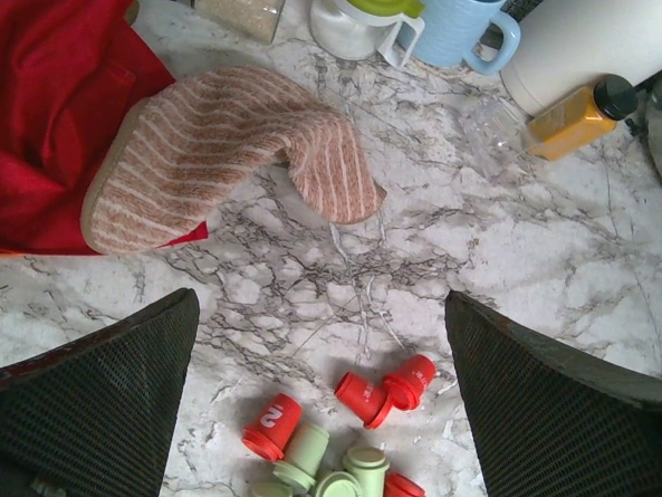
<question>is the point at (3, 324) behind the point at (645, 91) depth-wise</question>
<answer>no</answer>
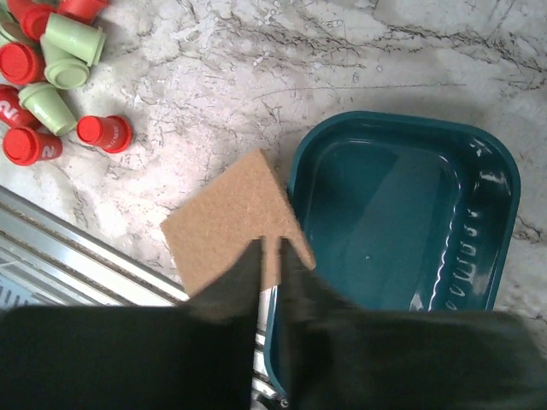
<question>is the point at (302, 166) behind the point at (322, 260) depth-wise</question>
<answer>no</answer>
